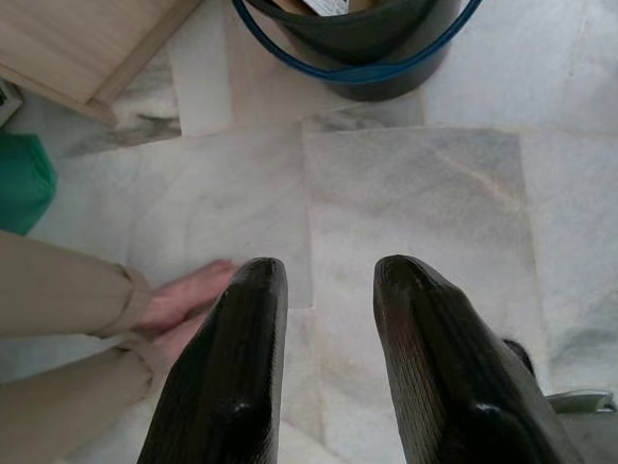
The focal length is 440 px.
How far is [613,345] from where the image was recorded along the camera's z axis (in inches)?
22.57

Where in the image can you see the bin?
[361, 49]

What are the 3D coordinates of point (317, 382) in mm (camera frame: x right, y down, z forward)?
(14, 237, 678)

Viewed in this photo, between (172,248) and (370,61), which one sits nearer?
(370,61)

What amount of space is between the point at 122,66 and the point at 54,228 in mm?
364

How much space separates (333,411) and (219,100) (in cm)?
57.0

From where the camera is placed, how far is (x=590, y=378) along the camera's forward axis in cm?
57.7

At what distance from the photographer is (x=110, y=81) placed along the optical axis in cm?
77.3

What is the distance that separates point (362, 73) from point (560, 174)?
1.035 feet

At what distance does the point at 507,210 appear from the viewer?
62.6cm

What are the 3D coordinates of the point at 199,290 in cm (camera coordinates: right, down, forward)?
(-17.9, 9.5, 70.5)

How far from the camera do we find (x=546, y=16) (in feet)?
2.098

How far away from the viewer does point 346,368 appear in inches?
26.27

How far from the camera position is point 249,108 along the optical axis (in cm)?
77.1

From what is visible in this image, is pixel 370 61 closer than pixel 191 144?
Yes

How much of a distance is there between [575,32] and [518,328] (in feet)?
1.406

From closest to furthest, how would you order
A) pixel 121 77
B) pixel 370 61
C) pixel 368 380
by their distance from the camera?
pixel 370 61, pixel 368 380, pixel 121 77

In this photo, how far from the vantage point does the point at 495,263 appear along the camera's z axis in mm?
623
